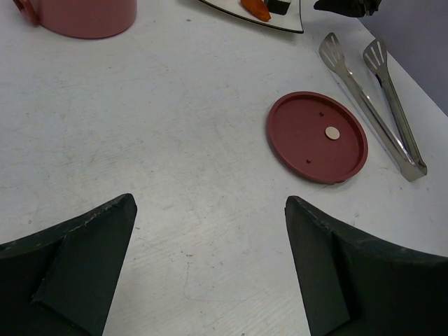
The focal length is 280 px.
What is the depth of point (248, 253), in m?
0.29
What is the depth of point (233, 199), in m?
0.31
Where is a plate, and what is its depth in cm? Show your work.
Location: (325, 155)
Opposite edges: (278, 99), (354, 175)
Size in the image = √((354 - 278)² + (175 - 99)²) = 107 px
Physical size ≈ 14.2 cm
Distance = focal length × physical size / size in the image = 280 × 14.2 / 107 = 37.2 cm
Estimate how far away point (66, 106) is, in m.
0.31
